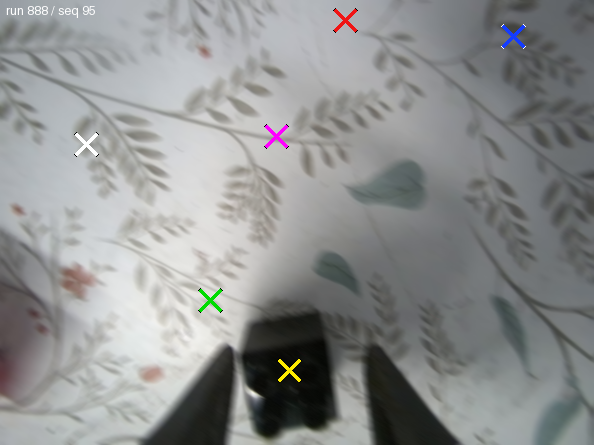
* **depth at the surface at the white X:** 96 millimetres
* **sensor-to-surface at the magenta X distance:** 96 millimetres
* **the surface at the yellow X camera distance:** 89 millimetres
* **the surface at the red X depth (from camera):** 91 millimetres
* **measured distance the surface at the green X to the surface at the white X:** 73 millimetres
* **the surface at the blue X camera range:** 92 millimetres
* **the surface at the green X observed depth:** 105 millimetres
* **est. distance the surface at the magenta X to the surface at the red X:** 47 millimetres
